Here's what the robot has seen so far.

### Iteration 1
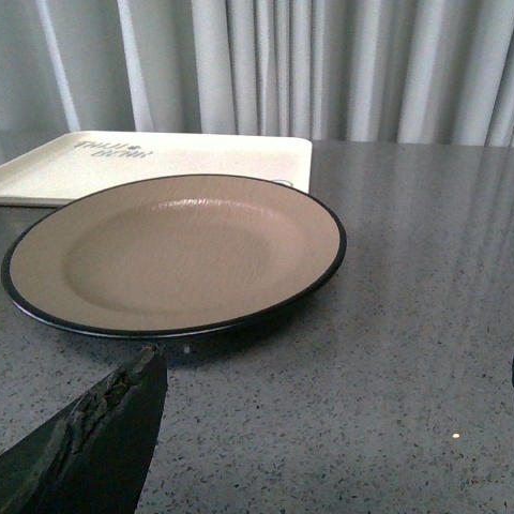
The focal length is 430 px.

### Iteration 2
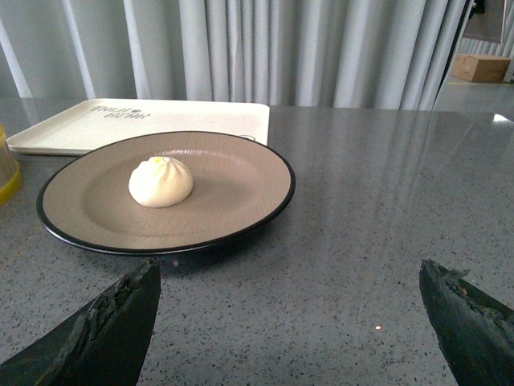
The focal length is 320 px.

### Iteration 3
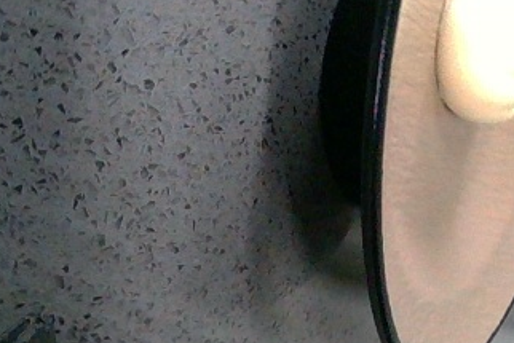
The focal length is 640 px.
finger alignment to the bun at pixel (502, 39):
7.7 cm right, 0.7 cm up.
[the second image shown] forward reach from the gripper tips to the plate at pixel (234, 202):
19.2 cm.
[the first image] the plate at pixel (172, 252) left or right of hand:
Left.
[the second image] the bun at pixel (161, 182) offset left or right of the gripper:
9.5 cm left.
